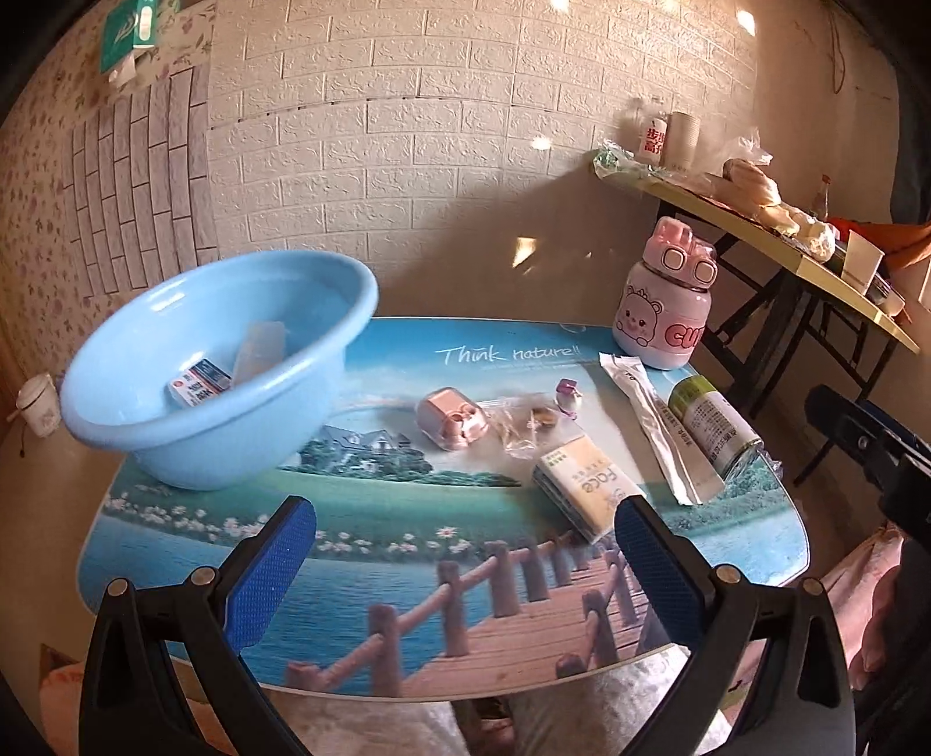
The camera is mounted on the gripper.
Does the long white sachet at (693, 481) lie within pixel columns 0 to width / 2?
no
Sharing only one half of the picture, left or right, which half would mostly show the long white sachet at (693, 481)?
right
